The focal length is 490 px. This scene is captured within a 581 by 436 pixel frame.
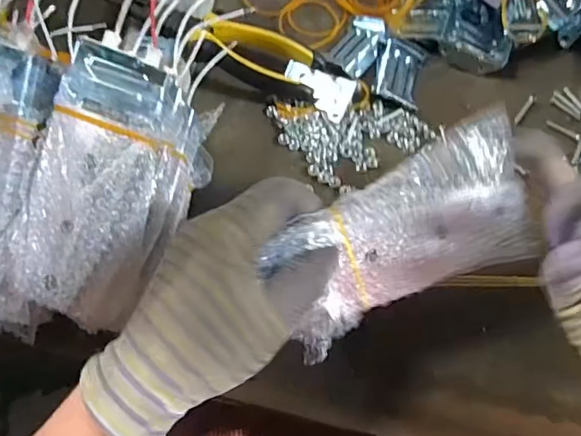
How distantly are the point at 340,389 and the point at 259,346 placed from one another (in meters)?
0.112

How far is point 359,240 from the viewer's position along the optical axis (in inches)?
10.51

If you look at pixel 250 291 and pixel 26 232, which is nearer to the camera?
pixel 250 291

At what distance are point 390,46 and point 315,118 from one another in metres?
0.091

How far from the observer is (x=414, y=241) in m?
0.270

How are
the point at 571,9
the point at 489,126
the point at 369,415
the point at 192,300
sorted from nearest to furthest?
the point at 192,300, the point at 489,126, the point at 369,415, the point at 571,9

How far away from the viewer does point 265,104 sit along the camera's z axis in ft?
1.362

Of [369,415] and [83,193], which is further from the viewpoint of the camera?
[369,415]

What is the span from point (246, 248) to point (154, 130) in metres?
0.096

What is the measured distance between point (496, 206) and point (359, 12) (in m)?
0.256

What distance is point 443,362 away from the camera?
1.104ft

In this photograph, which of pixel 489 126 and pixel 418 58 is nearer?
pixel 489 126

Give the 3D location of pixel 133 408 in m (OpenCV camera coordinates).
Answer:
(-0.072, 0.087, 0.227)

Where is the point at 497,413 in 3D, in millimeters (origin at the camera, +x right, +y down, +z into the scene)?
(137, 129, 326)

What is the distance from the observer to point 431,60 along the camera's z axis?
0.430 m

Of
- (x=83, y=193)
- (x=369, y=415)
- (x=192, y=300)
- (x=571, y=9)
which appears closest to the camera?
(x=192, y=300)

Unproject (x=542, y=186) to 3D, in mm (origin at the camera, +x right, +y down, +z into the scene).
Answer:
(134, -17, 262)

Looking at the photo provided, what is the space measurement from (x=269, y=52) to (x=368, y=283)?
0.746 ft

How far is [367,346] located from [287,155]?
162mm

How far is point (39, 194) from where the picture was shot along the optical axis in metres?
0.289

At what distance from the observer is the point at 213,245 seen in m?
0.234

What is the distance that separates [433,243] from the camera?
0.896ft

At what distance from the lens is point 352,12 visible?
0.450 meters
